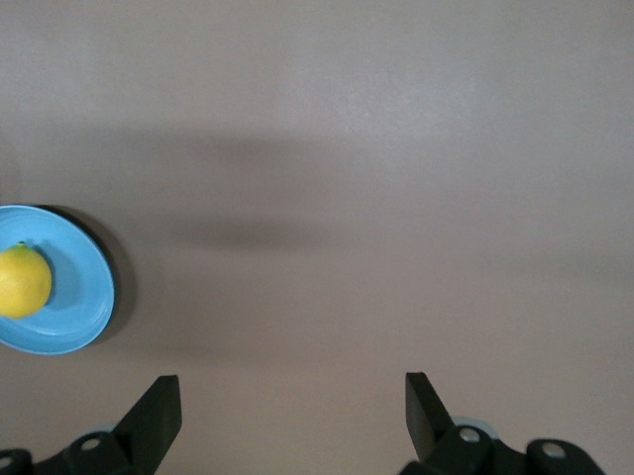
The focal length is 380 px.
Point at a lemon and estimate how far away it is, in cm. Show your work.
Position in the image: (22, 280)
Opposite edges: (26, 244), (26, 316)
Apparent span = 316 - 244 = 72 px
Actual span: about 8.5 cm
Distance = focal length * actual span / apparent span = 380 * 8.5 / 72 = 44.9 cm
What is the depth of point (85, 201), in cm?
46.5
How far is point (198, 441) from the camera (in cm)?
56.4
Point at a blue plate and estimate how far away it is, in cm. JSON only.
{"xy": [83, 296], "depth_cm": 49.1}
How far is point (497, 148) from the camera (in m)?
0.435
